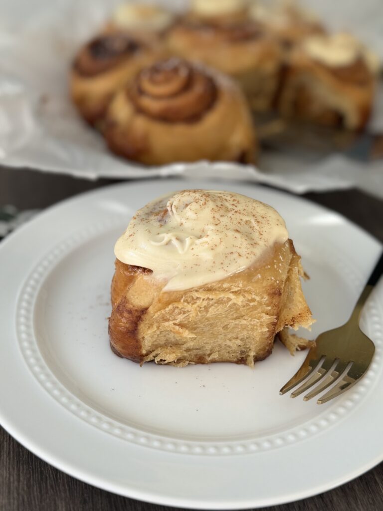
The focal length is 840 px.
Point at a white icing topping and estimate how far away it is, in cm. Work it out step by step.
Pixel: (198, 237)
Opposite edges: (114, 248), (284, 225)
Apparent size = sqrt((284 - 114)^2 + (248 - 225)^2) = 172 px
Physical size: about 7.3 cm
Depth = focal length * physical size / apparent size = 840 * 7.3 / 172 = 35.7 cm
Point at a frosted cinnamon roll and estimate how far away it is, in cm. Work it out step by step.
Pixel: (205, 281)
Opposite edges: (111, 295), (301, 269)
Apparent size = sqrt((301 - 111)^2 + (295 - 269)^2) = 192 px
Physical size: about 8.3 cm
Depth = focal length * physical size / apparent size = 840 * 8.3 / 192 = 36.3 cm
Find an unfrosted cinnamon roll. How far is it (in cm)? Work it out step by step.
Pixel: (179, 117)
Opposite edges: (107, 113), (251, 121)
Apparent size = sqrt((251 - 107)^2 + (121 - 113)^2) = 144 px
Physical size: about 8.9 cm
Depth = focal length * physical size / apparent size = 840 * 8.9 / 144 = 51.9 cm
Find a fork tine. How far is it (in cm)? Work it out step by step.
Pixel: (327, 380)
Opposite edges: (304, 400), (347, 362)
Apparent size = sqrt((347 - 304)^2 + (400 - 362)^2) = 57 px
Physical size: about 2.4 cm
Depth = focal length * physical size / apparent size = 840 * 2.4 / 57 = 35.4 cm
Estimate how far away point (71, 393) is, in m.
0.346
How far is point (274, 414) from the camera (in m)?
0.349
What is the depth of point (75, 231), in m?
0.441
